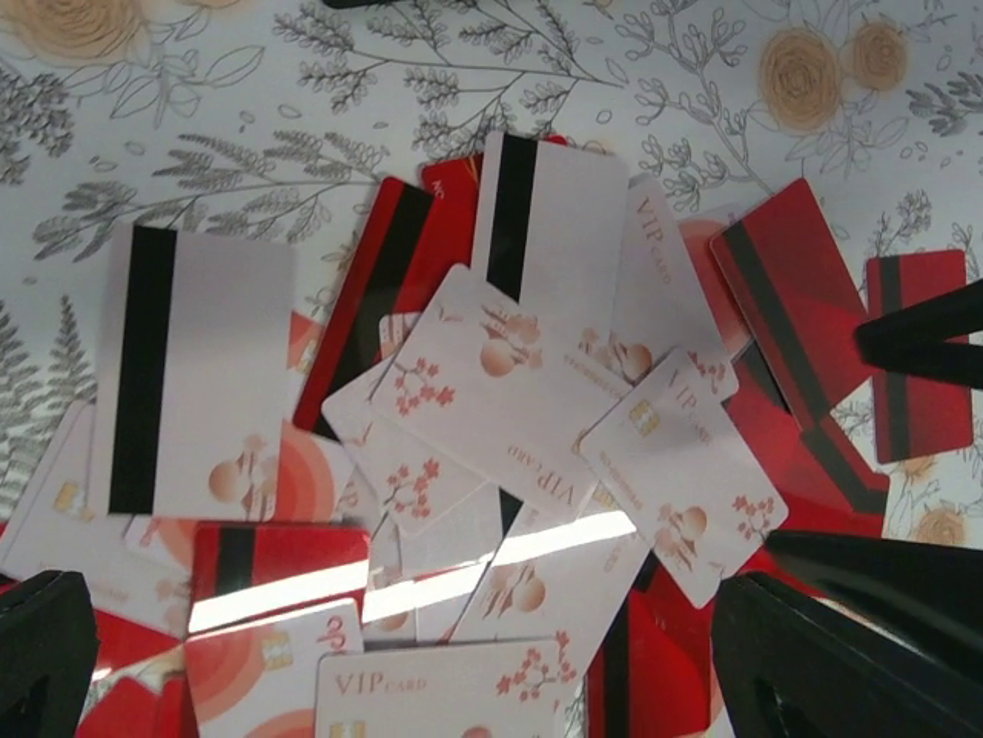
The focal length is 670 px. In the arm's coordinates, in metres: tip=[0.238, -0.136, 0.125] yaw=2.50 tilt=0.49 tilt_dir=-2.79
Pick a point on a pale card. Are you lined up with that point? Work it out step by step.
Pale card: pixel (668, 454)
Going straight down, the gripper lands at: (301, 467)
Gap right in the picture ≈ 0.132 m
Gap up in the picture ≈ -0.003 m
Picture right, in the arm's axes = (cos(yaw), sin(yaw)) = (cos(2.50), sin(2.50)) = (-0.801, 0.598)
Picture up, in the arm's axes = (-sin(yaw), cos(yaw)) = (-0.598, -0.801)
Move = gap right × picture right + gap up × picture up = 0.132 × (-0.801, 0.598) + (-0.003) × (-0.598, -0.801) = (-0.104, 0.081) m
Target = tip + move = (0.238, -0.136) + (-0.104, 0.081) = (0.134, -0.055) m
Length of the move = √((-0.104)² + 0.081²) = 0.132 m
Lined up (within 0.02 m)? 0.132 ≥ 0.02, so no
